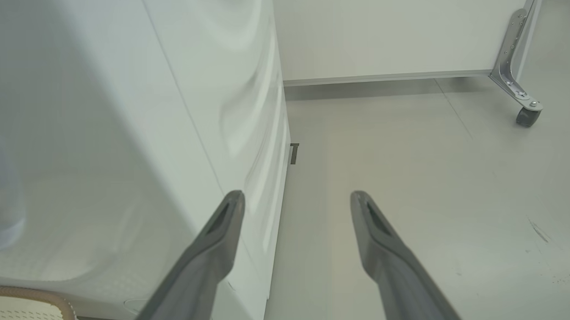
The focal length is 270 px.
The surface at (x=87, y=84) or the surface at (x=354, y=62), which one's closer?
The surface at (x=87, y=84)

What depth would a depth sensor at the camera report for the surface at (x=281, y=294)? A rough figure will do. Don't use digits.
Forty centimetres

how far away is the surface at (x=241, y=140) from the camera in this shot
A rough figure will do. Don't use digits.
Twenty-nine centimetres

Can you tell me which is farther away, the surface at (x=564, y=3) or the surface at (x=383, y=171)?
The surface at (x=564, y=3)

